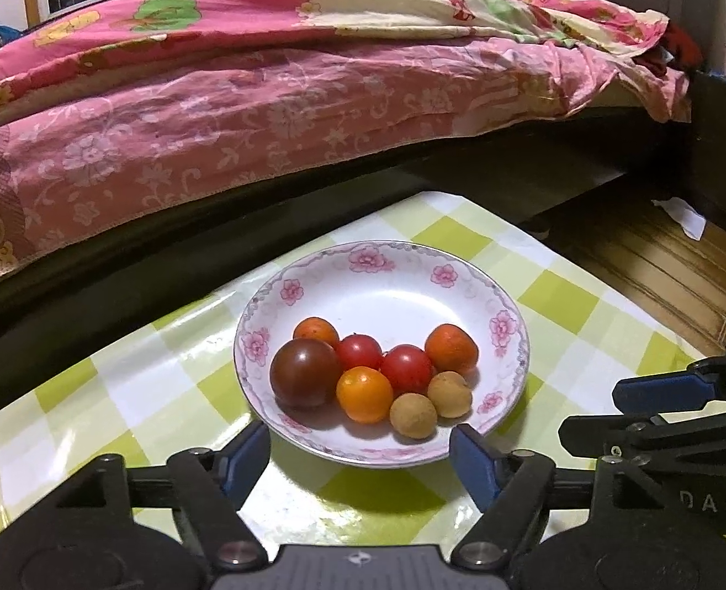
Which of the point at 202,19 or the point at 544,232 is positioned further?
the point at 544,232

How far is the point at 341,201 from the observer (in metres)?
0.37

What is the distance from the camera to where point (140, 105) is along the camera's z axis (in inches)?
10.01

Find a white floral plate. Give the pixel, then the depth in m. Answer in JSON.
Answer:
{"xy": [395, 277], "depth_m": 0.314}

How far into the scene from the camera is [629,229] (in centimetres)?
93.6

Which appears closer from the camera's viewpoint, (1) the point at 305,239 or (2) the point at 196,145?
(2) the point at 196,145

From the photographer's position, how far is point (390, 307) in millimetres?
299

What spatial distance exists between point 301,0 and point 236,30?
117 mm

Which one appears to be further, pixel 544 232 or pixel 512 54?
pixel 544 232

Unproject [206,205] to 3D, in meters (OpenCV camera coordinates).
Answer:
(-0.125, -0.074, 0.310)

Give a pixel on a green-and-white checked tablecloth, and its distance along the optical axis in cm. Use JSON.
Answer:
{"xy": [549, 305], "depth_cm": 30.9}

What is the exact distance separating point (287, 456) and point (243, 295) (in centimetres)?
13.9

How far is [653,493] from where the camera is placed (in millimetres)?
65

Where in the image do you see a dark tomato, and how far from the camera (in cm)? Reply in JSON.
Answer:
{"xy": [305, 372], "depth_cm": 21.5}

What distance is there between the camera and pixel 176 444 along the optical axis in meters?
0.22

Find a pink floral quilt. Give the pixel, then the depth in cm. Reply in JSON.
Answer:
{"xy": [223, 117], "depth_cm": 28.5}

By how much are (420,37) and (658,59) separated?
39.14 inches

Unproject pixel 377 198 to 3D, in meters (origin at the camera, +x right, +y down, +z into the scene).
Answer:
(0.014, -0.095, 0.396)

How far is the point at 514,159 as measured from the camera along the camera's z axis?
1.659 feet

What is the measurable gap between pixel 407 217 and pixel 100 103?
0.29 metres

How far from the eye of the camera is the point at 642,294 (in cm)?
73.7
